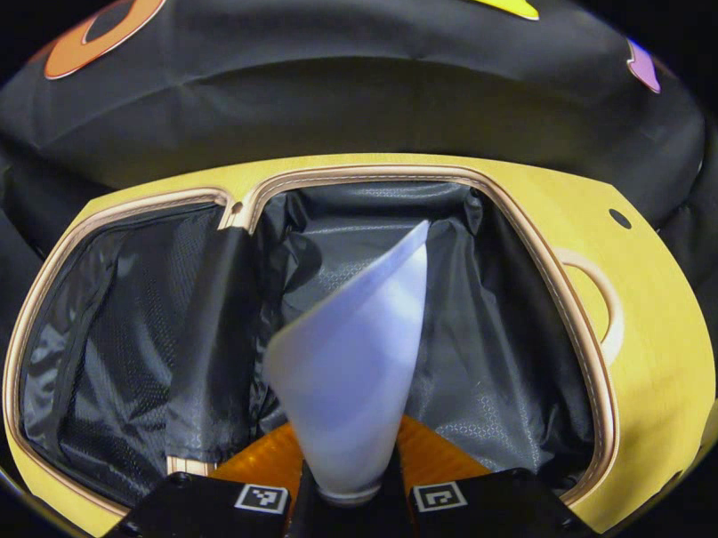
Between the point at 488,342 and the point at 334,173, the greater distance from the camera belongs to the point at 334,173.
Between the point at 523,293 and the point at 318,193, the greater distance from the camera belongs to the point at 318,193.
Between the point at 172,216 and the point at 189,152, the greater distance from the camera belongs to the point at 189,152.
